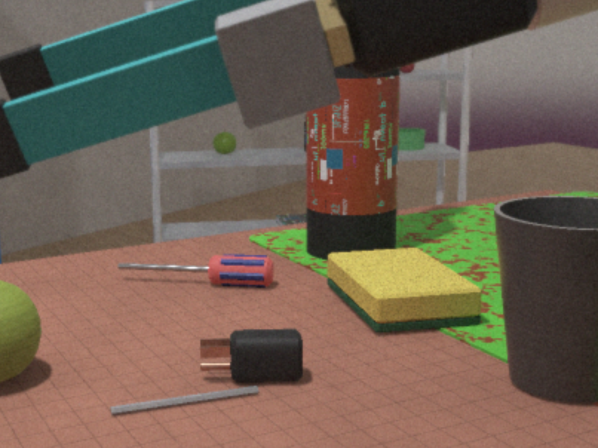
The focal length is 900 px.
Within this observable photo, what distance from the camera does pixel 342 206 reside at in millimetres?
746

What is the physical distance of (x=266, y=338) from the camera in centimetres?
50.7

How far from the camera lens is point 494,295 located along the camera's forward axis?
26.40 inches

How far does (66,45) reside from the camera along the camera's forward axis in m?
0.30

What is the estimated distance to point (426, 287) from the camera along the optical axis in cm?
60.5

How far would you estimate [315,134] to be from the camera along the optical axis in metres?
0.75
